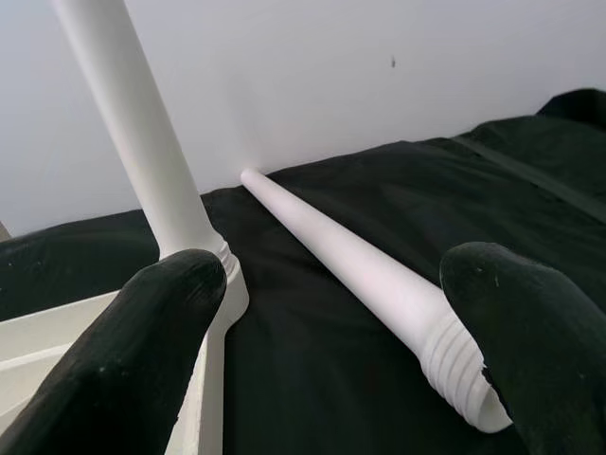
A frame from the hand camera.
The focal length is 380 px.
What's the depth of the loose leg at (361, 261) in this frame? 0.250 metres
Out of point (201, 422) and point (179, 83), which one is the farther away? point (179, 83)
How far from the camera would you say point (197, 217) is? 0.264 metres
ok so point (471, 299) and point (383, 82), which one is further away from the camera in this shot point (383, 82)
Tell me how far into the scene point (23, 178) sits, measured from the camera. 0.448 metres
